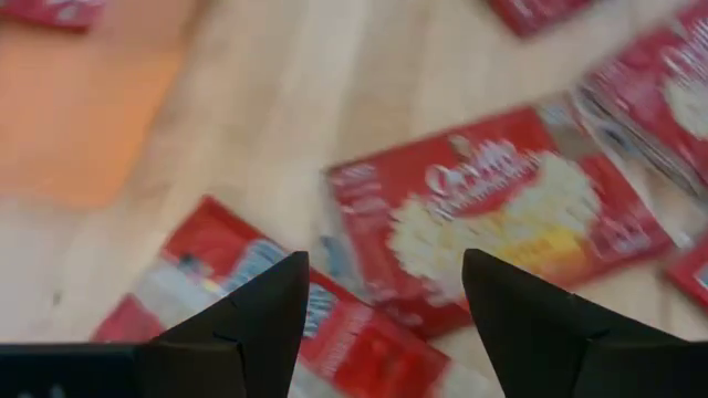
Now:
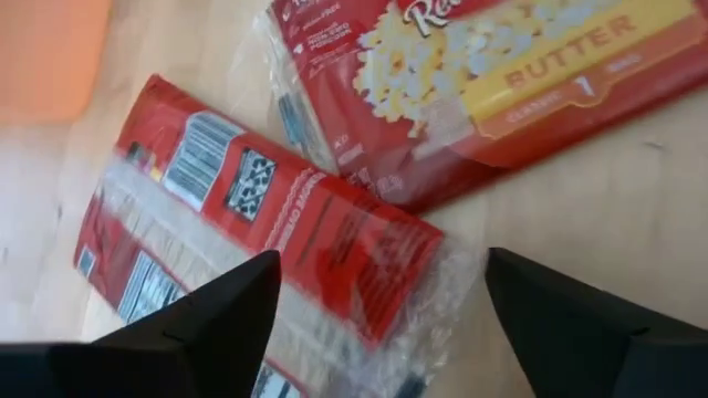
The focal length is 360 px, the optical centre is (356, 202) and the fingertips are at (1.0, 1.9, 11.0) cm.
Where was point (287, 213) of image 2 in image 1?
[341, 336]
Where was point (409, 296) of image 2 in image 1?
out of view
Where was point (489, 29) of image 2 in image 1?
[477, 229]
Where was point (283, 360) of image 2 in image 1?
out of view
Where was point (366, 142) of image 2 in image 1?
[397, 287]
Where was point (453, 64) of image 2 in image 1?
[456, 247]
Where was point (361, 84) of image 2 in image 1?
[393, 245]
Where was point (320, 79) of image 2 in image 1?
[362, 234]
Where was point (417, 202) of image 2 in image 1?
[429, 333]
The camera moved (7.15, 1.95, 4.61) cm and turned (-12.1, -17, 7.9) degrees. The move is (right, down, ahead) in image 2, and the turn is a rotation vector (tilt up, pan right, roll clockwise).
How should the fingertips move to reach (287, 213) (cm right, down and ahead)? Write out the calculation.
In image 1: (341, 336)
Lens distortion: small
Corrected for the turn = (341, 336) rotated by (12.1, 17, -7.9) degrees = (461, 251)
Parallax in x = 461 − 287 = 174 px
Pixels from centre = 461 − 356 = 105 px
Depth = (focal length × move right − pixels from centre × move ahead) / parallax = (360 × 7.15 − 105 × 4.61) / 174 = (2574 − 484.05) / 174 = 2089.95 / 174 = 12.0 cm
Right of the camera = (x − centre x) × depth / focal length = (287 − 356) × 12.0 / 360 = -2.3 cm
Down from the camera = (y − centre y) × depth / focal length = (213 − 202) × 12.0 / 360 = 0.4 cm
Offset = (right, down, depth) − fingertips = (-2.3, 0.4, 12.0) − (1.0, 1.9, 11.0) = (-3.3, -1.5, 1.0) cm
If I closed now, would that point be between the fingertips? maybe
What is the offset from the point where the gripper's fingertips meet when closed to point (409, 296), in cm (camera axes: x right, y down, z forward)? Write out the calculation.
In image 1: out of view, so can't triangulate
Estimated depth ≈ 10.4 cm
Right of the camera = (x − centre x) × depth / focal length = (409 − 356) × 10.4 / 360 = 1.5 cm
Down from the camera = (y − centre y) × depth / focal length = (296 − 202) × 10.4 / 360 = 2.7 cm
Offset = (right, down, depth) − fingertips = (1.5, 2.7, 10.4) − (1.0, 1.9, 11.0) = (0.5, 0.8, -0.6) cm
If I closed now, would that point be between the fingertips? yes
